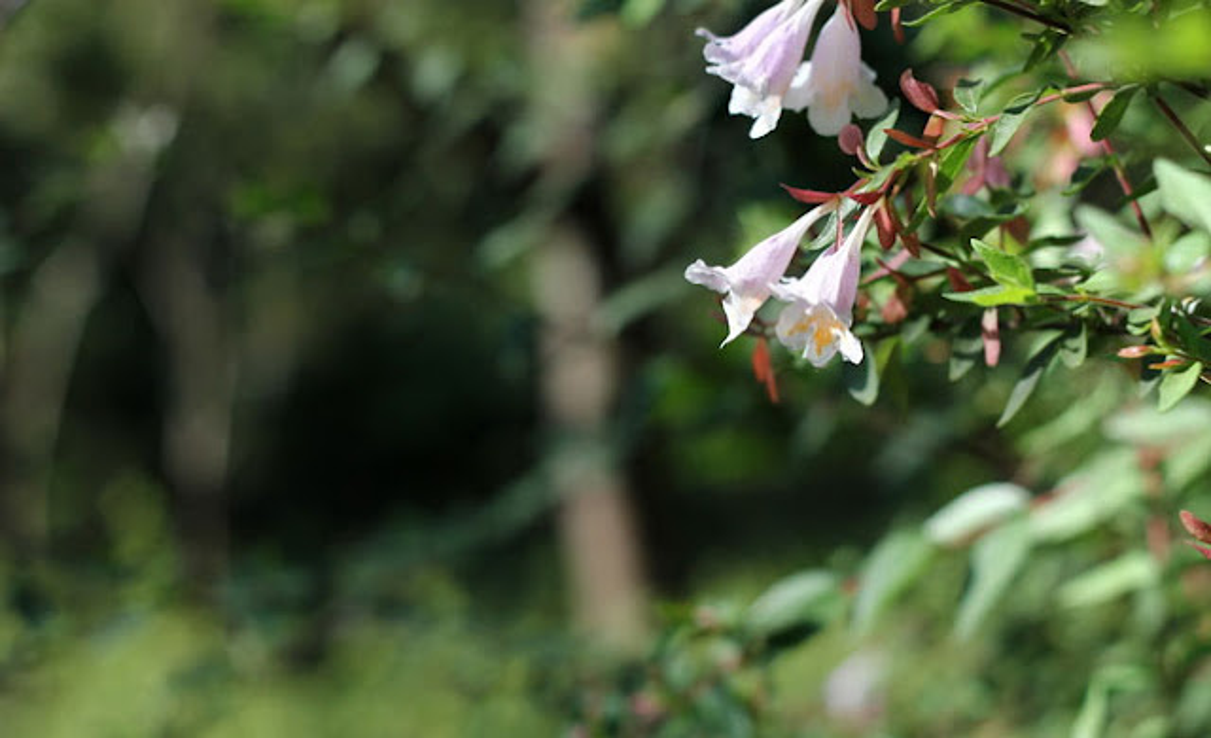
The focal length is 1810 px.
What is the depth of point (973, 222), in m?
0.230
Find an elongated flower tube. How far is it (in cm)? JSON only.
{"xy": [825, 301], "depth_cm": 21.6}
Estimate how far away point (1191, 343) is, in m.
0.211
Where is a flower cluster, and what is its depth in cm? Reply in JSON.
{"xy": [803, 294], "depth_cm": 21.7}
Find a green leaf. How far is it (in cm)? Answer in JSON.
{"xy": [992, 572], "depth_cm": 30.8}
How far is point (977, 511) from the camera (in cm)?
31.9
